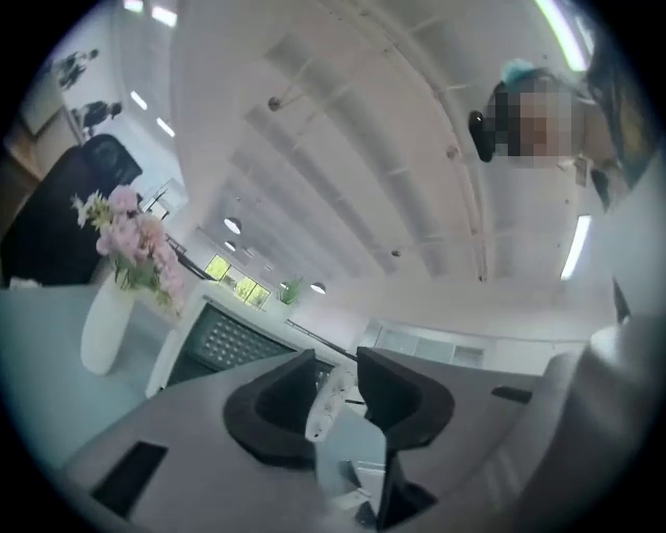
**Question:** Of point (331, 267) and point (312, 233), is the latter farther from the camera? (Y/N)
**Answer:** N

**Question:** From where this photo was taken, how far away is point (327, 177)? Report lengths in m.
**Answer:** about 2.98m

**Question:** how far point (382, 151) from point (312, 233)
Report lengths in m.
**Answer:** about 2.83m

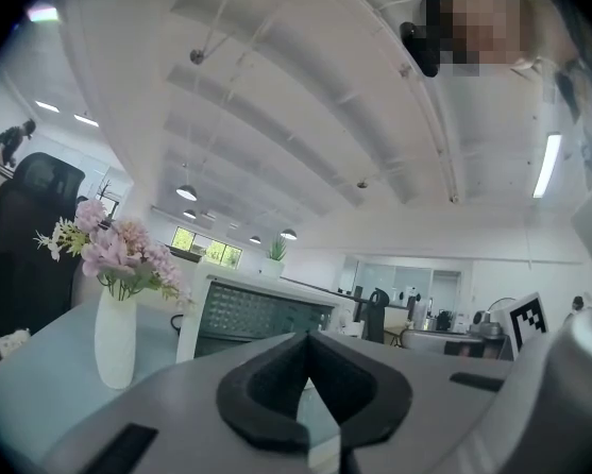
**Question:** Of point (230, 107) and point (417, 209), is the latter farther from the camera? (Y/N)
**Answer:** Y

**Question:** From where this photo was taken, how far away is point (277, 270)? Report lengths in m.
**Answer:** about 0.42m

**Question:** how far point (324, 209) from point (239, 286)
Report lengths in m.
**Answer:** about 4.92m

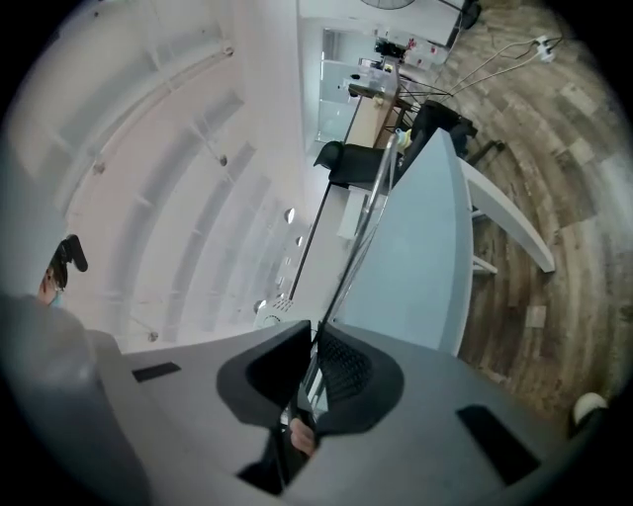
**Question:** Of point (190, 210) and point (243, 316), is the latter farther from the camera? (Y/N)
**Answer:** Y

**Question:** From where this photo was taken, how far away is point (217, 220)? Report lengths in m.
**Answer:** about 3.20m

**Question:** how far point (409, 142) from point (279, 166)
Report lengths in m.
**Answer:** about 3.98m

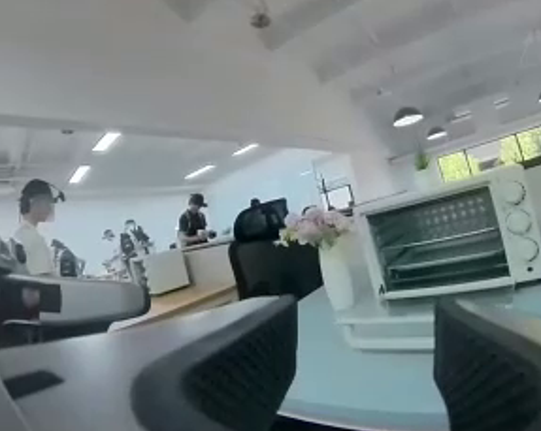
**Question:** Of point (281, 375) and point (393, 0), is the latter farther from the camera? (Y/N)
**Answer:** Y

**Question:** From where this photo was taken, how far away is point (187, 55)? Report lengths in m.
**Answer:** about 3.20m

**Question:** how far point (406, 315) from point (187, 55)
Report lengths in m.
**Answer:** about 3.62m

